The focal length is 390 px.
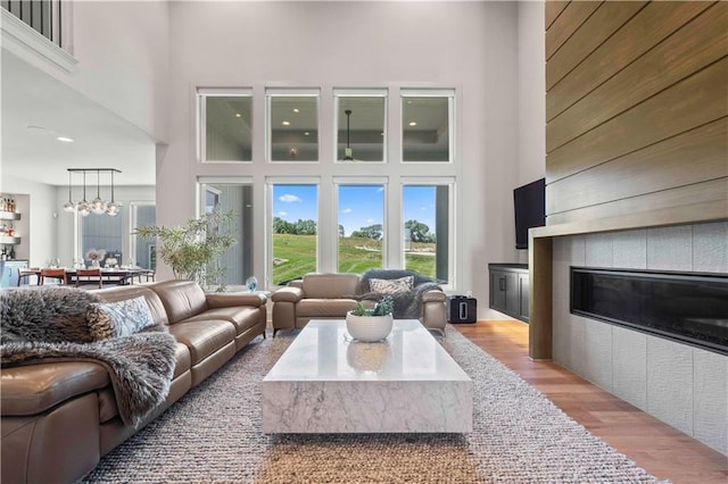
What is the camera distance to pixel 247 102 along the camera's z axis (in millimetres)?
6176

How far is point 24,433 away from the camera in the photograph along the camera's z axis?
4.82ft

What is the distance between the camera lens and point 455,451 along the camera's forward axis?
77.5 inches

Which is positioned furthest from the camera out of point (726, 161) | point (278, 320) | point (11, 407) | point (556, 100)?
point (278, 320)

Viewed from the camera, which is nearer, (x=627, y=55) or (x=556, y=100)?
(x=627, y=55)

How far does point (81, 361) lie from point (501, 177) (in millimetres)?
5689

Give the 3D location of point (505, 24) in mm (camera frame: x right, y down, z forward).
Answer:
(2205, -3392, 6020)

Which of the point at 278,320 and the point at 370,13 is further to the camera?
the point at 370,13

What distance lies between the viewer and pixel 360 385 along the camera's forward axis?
2006mm

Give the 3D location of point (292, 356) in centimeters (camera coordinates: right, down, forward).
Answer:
(-46, 74, 249)

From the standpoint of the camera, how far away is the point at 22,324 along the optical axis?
2.04 m

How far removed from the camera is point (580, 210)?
3.18m

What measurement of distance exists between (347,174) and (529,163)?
8.93ft

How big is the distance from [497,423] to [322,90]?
5.27 meters

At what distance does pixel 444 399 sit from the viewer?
2.01 metres

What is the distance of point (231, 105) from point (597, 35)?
5.14 meters

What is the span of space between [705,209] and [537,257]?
6.20 feet

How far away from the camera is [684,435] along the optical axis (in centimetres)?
216

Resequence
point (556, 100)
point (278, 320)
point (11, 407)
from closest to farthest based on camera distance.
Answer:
1. point (11, 407)
2. point (556, 100)
3. point (278, 320)

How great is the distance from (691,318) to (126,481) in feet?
10.0

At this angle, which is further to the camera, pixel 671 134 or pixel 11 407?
pixel 671 134

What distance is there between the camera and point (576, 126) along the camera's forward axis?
323 cm

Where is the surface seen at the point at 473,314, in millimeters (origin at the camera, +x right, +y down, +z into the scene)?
(1606, 1057, 5656)
